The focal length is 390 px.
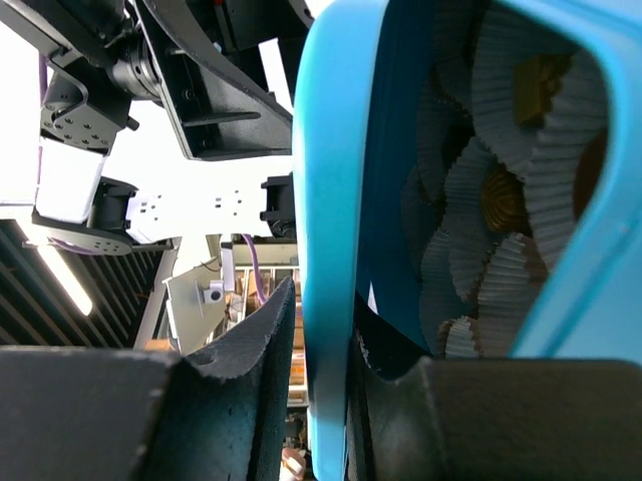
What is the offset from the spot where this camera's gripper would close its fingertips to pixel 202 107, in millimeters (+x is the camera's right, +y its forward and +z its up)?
(-67, 76, 94)

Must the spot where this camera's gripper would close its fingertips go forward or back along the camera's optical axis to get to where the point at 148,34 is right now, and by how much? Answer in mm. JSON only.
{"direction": "forward", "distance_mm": 49}

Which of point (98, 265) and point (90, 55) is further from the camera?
point (98, 265)

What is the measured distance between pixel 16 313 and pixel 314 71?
12.210 feet

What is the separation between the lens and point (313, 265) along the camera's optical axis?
8.4 centimetres

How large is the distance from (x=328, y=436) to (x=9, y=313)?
3.627 m

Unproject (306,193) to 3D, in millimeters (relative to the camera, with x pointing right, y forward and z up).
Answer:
(-3, 76, 9)

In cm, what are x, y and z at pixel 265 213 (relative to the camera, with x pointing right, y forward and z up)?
(-7.5, 51.8, 3.4)

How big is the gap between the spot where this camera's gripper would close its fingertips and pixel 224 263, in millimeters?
844

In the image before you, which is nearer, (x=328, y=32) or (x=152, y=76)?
(x=328, y=32)

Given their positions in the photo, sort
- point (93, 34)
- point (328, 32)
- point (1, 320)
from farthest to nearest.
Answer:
point (1, 320), point (93, 34), point (328, 32)

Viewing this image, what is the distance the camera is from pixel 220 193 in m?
0.533

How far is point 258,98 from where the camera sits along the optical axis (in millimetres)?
205

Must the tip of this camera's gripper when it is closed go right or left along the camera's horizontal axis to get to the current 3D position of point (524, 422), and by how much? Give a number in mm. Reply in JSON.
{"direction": "right", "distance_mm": 19}

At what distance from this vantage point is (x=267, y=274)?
4227 mm

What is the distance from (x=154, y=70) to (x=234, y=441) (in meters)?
0.277

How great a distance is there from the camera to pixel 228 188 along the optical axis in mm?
536

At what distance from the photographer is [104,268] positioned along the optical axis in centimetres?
394.3

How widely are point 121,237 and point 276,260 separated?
3.755 meters

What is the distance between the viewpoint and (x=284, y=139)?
21.4cm

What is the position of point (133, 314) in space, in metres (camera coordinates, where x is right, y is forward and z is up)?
(-2.106, 4.362, -0.828)

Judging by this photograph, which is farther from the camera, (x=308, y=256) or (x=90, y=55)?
(x=90, y=55)

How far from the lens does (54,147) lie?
355 millimetres

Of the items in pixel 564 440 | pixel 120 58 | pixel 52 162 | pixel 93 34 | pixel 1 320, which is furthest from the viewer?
pixel 1 320

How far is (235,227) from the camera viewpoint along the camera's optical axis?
52.6 centimetres

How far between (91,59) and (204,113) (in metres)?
0.116

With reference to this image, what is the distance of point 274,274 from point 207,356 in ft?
13.783
